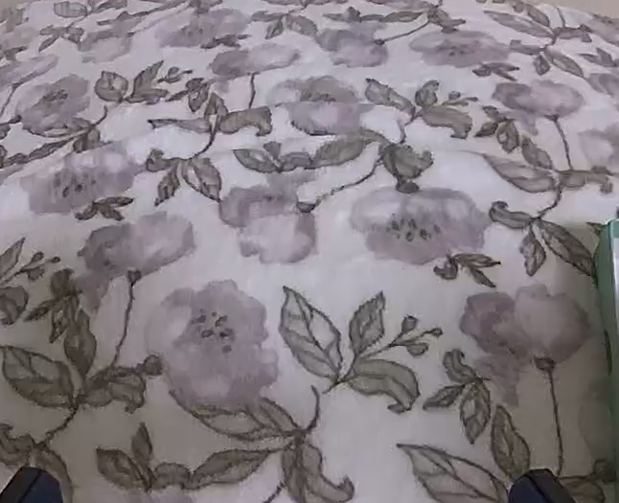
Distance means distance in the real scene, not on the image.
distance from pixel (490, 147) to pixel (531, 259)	9.1 cm
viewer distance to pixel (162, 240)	32.5 cm
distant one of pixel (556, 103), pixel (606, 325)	pixel (556, 103)
